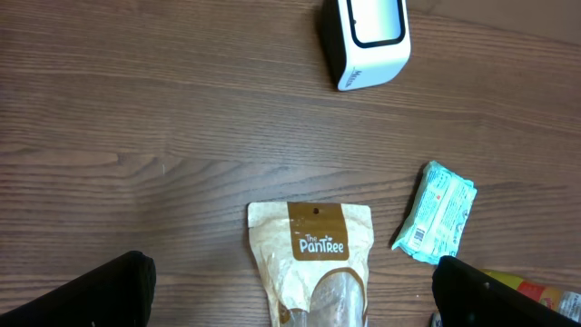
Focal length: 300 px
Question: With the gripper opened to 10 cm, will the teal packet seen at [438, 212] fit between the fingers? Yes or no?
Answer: yes

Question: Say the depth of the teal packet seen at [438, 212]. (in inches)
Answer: 14.4 in

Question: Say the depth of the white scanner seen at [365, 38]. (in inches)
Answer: 13.1 in

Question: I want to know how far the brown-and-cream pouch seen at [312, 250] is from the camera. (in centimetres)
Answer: 31.0 cm

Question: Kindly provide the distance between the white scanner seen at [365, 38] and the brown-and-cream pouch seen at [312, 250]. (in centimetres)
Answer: 24.2 cm

